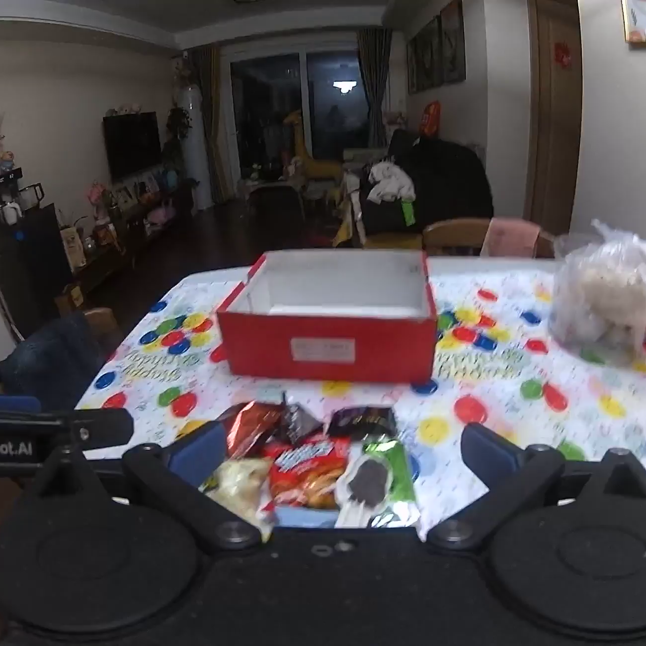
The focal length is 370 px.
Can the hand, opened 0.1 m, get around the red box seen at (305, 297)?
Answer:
Nope.
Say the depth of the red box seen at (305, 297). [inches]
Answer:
26.5
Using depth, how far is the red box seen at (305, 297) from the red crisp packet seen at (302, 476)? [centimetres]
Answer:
39.0
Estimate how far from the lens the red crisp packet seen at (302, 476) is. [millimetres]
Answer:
349
